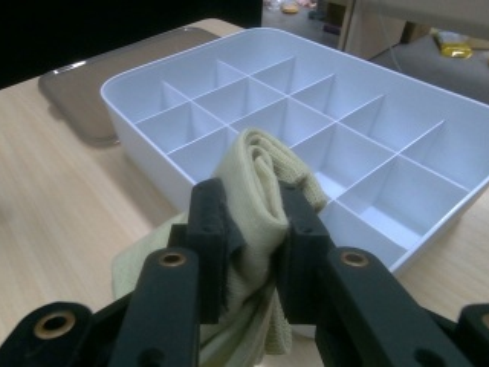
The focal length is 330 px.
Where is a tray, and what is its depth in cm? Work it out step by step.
Location: (382, 147)
Endpoints: (106, 83), (480, 192)
Size in pixels = √((480 − 106)² + (192 − 83)²) = 390 px
Actual size ≈ 32.0 cm
Distance = focal length × actual size / size in pixels = 330 × 32.0 / 390 = 27.1 cm
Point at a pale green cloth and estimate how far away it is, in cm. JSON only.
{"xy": [251, 332], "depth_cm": 9.1}
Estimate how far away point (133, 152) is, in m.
0.334
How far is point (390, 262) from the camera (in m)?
0.209
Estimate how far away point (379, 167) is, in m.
0.259
